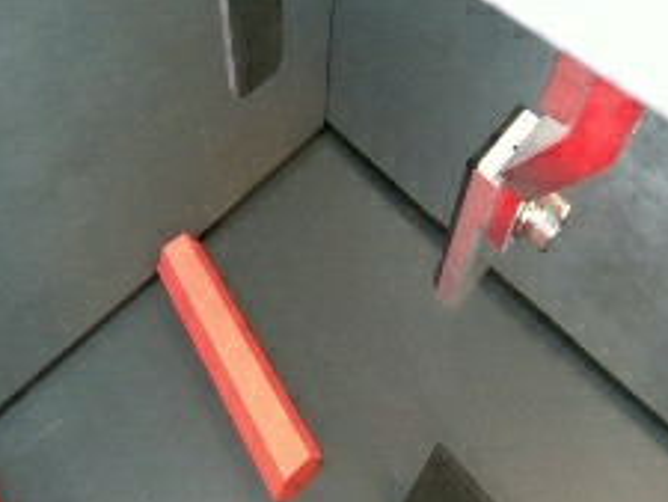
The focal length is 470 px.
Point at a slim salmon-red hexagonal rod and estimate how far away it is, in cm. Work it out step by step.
Location: (277, 438)
Opposite edges: (213, 379), (262, 353)
Size in pixels = sqrt((262 - 213)^2 + (379 - 353)^2) = 55 px
Physical size: about 3.3 cm
Distance = focal length * physical size / size in pixels = 470 * 3.3 / 55 = 28.2 cm
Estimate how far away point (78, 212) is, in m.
0.311
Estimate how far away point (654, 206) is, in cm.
29.0
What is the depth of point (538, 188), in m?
0.105
